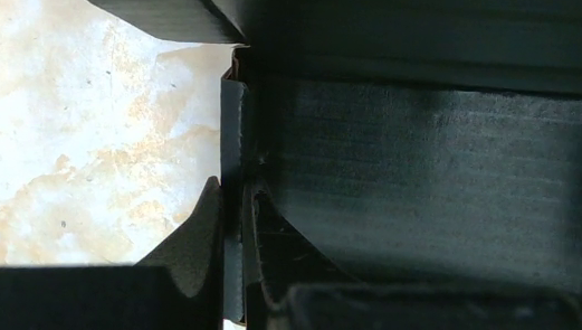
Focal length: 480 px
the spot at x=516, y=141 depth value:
0.152 m
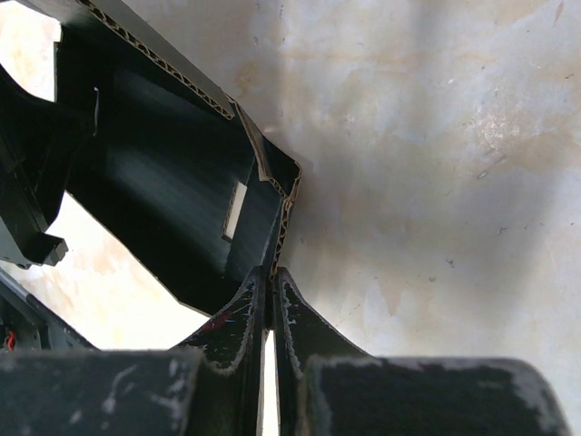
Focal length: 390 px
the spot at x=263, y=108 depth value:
0.158 m
